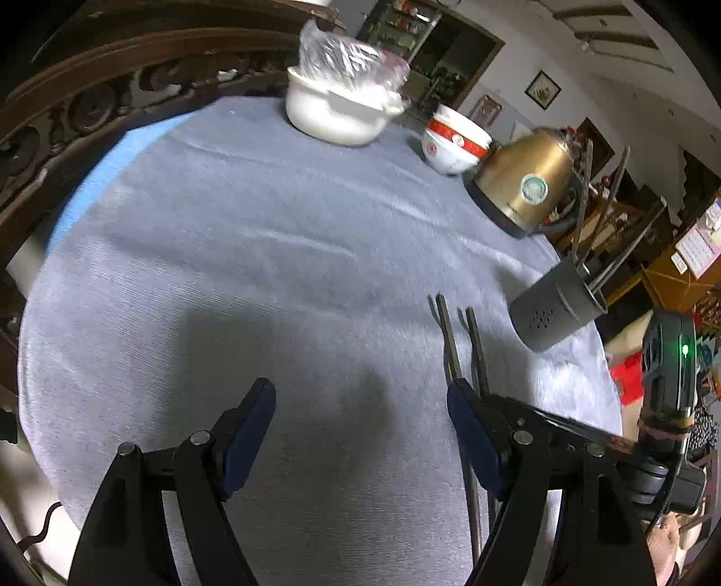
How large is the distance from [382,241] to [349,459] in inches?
7.48

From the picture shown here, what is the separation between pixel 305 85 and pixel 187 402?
362mm

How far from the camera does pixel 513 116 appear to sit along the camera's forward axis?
9.958 ft

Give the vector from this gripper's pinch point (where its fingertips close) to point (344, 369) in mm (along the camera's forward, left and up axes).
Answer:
(39, 8, -3)

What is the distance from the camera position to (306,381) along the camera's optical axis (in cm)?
15.5

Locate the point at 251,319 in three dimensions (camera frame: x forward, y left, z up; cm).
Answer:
(16.0, 6.5, -0.6)

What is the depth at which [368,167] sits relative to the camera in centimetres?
33.8

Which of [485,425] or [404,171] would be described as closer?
[485,425]

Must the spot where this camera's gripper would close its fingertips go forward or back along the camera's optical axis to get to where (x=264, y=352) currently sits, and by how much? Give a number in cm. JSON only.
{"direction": "forward", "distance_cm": 2.3}

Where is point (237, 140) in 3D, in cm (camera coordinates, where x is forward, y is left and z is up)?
(25.8, 14.2, 19.8)

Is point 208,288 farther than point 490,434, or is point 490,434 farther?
point 208,288

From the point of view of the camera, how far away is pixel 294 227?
21.8cm

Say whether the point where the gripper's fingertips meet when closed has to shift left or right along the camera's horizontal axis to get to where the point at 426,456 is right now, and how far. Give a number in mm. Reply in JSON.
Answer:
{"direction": "right", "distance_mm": 44}

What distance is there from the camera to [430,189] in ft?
1.256

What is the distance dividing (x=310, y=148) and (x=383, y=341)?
0.877 ft

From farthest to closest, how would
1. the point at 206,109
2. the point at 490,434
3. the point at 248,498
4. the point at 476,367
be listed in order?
the point at 206,109
the point at 476,367
the point at 248,498
the point at 490,434

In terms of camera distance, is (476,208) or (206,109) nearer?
(206,109)

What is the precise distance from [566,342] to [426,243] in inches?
10.70

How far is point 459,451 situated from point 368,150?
16.00 inches

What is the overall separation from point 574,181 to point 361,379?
0.522 meters

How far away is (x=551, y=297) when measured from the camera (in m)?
0.237

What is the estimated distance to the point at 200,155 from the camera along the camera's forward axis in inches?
8.60

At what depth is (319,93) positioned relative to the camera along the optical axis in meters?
0.268

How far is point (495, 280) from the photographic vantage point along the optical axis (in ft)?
1.038

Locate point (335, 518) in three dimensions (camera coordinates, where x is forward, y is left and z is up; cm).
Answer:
(11.7, 1.2, -11.2)

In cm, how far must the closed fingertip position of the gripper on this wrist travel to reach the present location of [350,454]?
4.8

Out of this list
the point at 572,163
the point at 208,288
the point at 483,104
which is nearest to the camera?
the point at 208,288
